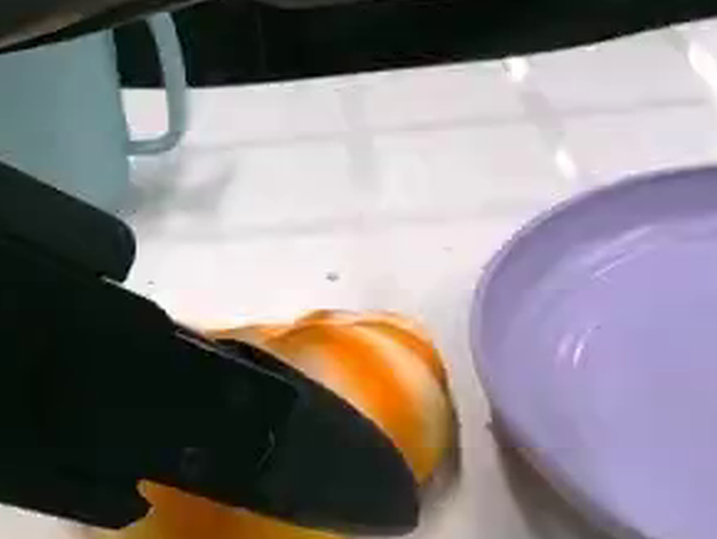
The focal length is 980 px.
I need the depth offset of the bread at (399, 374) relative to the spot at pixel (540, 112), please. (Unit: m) -0.234 m
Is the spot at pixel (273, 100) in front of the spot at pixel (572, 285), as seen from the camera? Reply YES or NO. NO
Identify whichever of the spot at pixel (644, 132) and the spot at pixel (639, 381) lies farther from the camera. the spot at pixel (644, 132)
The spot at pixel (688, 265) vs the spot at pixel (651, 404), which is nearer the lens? the spot at pixel (651, 404)
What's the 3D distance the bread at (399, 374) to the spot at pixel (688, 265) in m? 0.127 m
